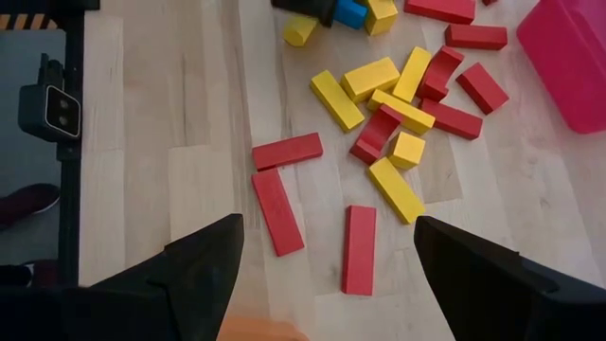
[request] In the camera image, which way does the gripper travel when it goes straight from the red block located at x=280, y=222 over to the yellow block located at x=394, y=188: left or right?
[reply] right
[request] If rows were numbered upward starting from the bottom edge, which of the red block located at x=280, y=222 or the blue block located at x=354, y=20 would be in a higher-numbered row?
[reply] the blue block
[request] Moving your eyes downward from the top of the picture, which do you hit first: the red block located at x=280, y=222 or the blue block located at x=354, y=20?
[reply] the blue block
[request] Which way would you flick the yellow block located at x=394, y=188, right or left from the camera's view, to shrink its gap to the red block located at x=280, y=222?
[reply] left
